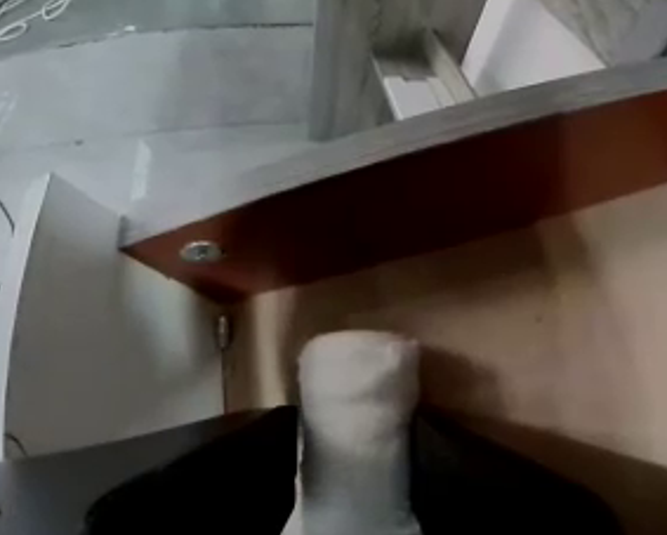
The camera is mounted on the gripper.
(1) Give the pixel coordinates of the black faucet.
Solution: I'd need a view that shows the black faucet, and this one doesn't.
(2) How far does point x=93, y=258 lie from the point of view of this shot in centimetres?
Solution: around 9.0 cm
